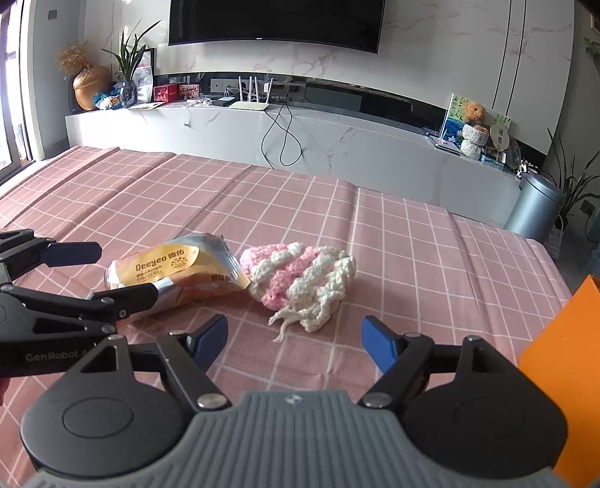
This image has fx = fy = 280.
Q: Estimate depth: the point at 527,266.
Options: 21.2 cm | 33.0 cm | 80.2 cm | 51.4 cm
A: 33.0 cm
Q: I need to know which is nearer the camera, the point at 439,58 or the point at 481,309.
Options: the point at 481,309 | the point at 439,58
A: the point at 481,309
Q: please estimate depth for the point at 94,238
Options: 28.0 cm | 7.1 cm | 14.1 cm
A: 28.0 cm
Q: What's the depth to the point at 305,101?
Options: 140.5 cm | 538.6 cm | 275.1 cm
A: 140.5 cm
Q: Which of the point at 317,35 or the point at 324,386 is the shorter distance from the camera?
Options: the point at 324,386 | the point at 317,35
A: the point at 324,386
